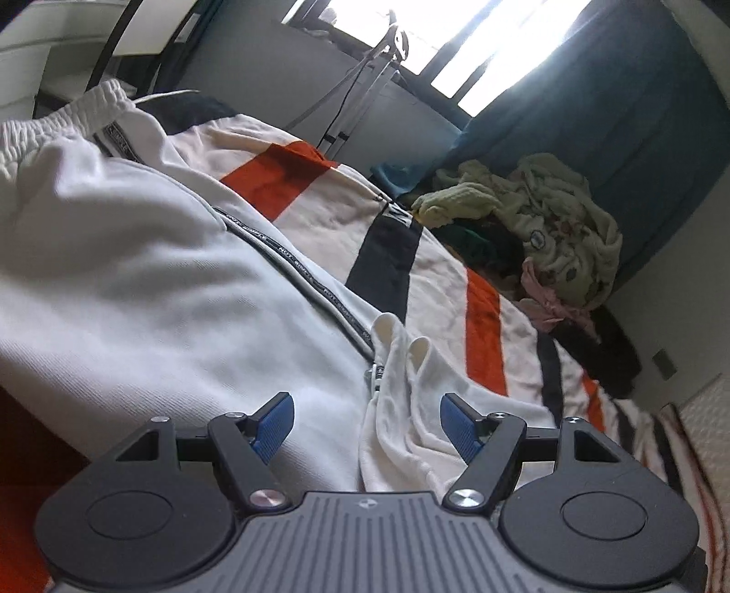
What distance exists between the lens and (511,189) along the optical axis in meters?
1.291

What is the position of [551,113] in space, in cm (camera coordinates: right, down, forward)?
(83.3, -84.7, 116.8)

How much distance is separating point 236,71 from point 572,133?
1612mm

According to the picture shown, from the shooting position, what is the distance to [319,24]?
1.132 metres

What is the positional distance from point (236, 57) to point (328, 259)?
1.493 meters

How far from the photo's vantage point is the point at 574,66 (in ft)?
3.332

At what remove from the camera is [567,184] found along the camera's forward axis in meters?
1.174

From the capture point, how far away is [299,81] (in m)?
1.258

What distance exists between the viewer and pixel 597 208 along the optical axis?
3.647 ft

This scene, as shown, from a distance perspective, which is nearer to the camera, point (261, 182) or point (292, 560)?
point (292, 560)

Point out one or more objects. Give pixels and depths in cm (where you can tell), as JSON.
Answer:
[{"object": "white garment", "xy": [137, 282]}, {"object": "dark blue curtain", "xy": [616, 112], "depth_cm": 106.6}]

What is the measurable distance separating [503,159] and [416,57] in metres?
0.626

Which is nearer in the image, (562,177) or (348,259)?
(348,259)

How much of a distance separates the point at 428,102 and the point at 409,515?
1595 millimetres

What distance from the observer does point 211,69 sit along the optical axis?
1.202 m

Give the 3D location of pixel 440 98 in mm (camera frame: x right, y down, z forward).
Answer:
(330, -921, 1291)

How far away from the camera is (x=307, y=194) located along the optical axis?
0.429m

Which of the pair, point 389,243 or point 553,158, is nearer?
point 389,243
